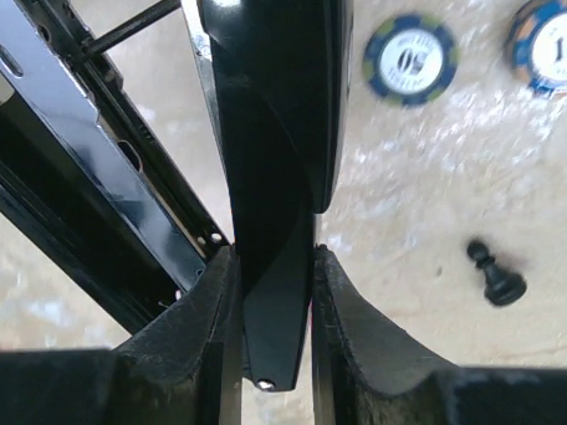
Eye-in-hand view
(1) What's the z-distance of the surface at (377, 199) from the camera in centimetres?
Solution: 26.4 centimeters.
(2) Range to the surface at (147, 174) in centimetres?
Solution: 13.2 centimeters.
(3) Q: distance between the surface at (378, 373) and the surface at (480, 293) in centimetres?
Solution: 23.5 centimeters.
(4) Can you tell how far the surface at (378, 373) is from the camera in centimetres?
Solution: 7.0 centimeters.
